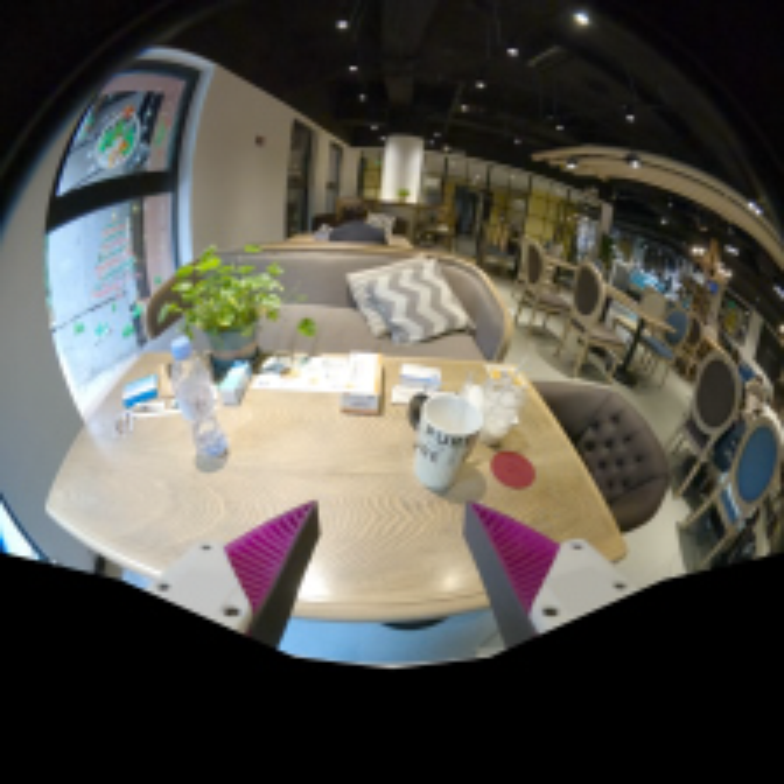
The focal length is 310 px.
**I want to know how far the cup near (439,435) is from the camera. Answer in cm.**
Around 40.6 centimetres

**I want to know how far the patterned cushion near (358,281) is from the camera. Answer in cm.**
Around 147.7 centimetres

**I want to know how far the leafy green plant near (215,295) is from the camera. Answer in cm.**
Around 56.6 centimetres

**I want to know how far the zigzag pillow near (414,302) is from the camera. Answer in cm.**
Around 136.7 centimetres

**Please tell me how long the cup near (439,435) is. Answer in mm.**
Around 148 millimetres

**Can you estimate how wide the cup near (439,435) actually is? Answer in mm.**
Around 79 millimetres

